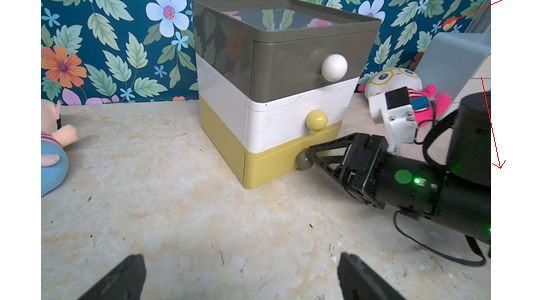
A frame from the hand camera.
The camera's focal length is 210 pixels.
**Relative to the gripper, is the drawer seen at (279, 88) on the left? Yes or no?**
No

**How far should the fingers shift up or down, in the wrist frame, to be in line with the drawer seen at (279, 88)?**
Nudge it 4 cm up.

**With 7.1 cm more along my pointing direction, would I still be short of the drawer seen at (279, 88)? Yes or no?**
Yes

